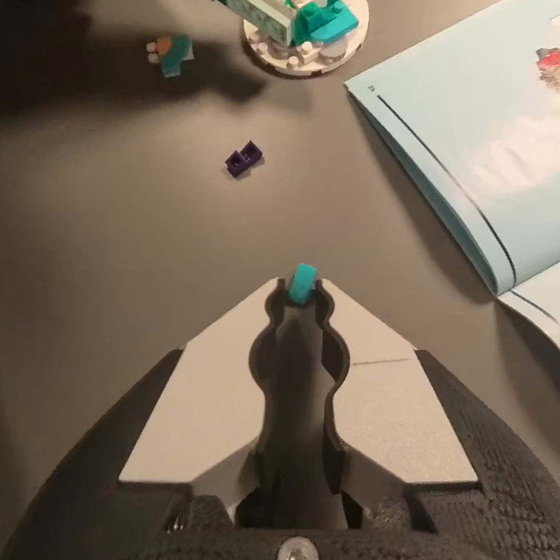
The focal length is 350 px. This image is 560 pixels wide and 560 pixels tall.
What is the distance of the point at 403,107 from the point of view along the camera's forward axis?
0.564 ft

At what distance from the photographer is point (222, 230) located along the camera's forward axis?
169 mm

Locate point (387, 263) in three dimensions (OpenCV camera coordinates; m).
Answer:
(0.048, -0.007, 0.156)

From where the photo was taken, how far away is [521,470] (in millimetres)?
60

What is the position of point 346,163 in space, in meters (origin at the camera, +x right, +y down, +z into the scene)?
(0.033, -0.054, 0.173)

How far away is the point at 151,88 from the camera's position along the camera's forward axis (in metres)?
0.197

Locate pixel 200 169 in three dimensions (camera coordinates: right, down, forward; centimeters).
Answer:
(-3.7, -5.2, 18.0)

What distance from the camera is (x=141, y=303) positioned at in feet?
0.534

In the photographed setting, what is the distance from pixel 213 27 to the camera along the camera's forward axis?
20.5cm

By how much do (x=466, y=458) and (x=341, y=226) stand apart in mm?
117

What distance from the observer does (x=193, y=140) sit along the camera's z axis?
0.609 feet

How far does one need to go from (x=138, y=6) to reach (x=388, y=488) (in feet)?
0.850

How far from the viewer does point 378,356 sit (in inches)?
3.57

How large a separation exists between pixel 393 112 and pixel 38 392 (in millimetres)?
203

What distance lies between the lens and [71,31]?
8.40 inches
